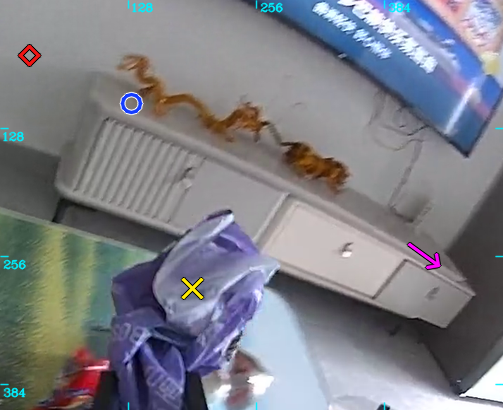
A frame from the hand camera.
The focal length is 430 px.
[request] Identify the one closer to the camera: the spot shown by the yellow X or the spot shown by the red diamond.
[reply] spot shown by the yellow X
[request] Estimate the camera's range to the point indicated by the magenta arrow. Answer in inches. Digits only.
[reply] 66.8
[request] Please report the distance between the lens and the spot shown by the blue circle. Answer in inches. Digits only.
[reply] 44.6
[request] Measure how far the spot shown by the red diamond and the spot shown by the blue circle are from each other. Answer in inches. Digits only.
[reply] 15.3
